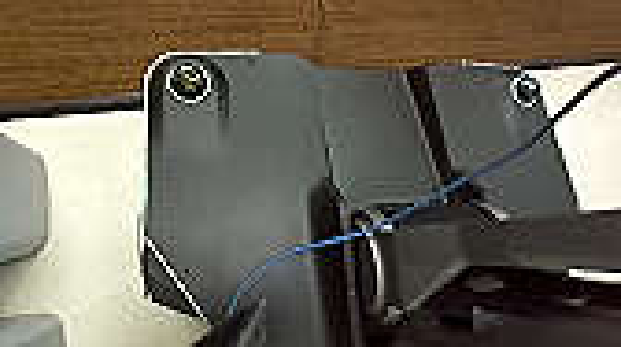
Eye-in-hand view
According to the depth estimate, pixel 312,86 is 48 cm from the camera.
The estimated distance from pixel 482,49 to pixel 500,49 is 5 cm.
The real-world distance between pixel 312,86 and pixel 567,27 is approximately 119 cm.
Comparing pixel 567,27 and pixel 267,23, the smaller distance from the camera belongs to pixel 267,23.
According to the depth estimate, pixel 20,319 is 56 cm from the camera.
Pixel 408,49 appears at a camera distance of 102 cm.
